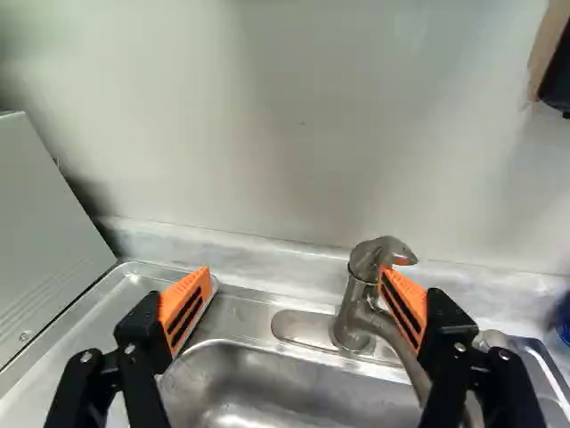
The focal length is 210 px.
Prompt: If you measured straight from the point at (204, 371) to the point at (530, 104) with a ruler, what would you get? Roughly is fine.
Response: It comes to 22 inches.

Prompt: What's the 3D distance the point at (73, 389) to the point at (65, 333)? Roughly is fine.
Response: Around 16 inches, point to point.

Prompt: Who is nearer to the camera, the point at (530, 104) or the point at (65, 333)?
Response: The point at (530, 104) is nearer the lens.

